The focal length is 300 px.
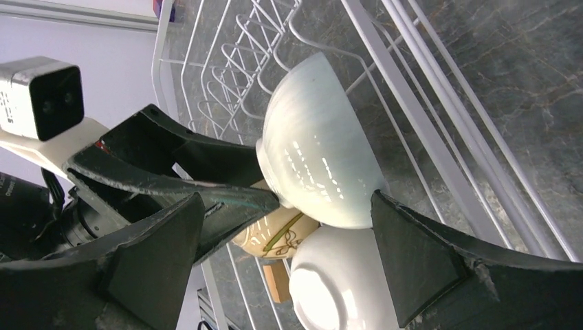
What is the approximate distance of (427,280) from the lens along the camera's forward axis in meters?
0.090

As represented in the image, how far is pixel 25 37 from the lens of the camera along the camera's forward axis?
63.9cm

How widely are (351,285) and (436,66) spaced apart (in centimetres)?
15.5

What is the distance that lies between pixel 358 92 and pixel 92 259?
0.240 m

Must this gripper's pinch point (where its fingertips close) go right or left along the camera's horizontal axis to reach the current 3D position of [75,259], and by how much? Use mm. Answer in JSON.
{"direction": "left", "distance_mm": 49}

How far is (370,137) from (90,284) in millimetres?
233

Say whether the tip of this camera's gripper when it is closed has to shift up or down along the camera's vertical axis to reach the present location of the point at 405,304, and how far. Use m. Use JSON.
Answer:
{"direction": "down", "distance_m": 0.033}

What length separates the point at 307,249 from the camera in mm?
247

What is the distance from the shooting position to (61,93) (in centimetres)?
18.5

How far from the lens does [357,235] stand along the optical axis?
23.3 cm

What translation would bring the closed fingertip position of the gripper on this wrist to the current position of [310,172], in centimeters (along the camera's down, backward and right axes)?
(-1.3, -0.1, 1.2)

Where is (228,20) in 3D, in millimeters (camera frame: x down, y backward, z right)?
(-222, -450, -93)

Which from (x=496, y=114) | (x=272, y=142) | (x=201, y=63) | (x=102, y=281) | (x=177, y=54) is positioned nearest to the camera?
(x=102, y=281)

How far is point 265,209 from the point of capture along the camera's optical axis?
0.191 metres

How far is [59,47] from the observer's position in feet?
2.197

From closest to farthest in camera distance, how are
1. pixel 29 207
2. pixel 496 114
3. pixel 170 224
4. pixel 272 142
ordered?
1. pixel 170 224
2. pixel 272 142
3. pixel 496 114
4. pixel 29 207

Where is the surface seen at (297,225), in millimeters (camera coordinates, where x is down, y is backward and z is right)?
(56, -283, 7)

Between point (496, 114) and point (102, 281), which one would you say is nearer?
point (102, 281)

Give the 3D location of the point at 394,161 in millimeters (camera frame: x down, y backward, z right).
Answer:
(-3, -245, 86)

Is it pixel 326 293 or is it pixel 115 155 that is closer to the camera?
pixel 115 155

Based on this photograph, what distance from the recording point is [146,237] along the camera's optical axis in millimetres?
90

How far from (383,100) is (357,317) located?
168 mm

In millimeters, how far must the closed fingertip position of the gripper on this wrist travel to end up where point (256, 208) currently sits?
46

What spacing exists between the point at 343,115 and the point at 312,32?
191mm

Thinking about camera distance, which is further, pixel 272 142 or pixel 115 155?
pixel 115 155

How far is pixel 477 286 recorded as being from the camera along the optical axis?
2.59 inches

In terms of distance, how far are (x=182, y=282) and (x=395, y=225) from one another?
8.8 centimetres
